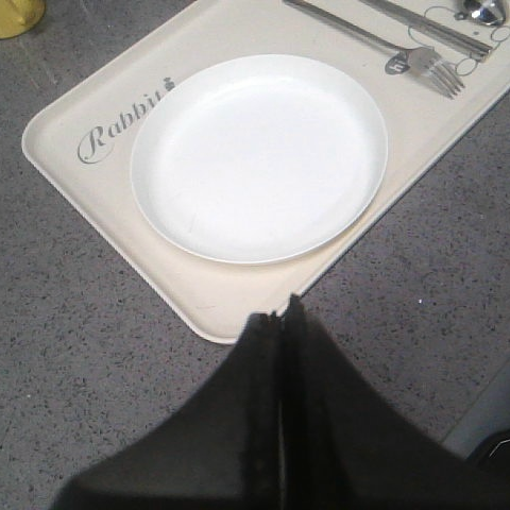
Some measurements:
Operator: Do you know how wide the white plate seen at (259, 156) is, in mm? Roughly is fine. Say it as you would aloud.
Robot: One hundred eighty-two millimetres.
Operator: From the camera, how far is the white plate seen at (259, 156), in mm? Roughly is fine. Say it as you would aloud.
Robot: Three hundred eighty-eight millimetres.
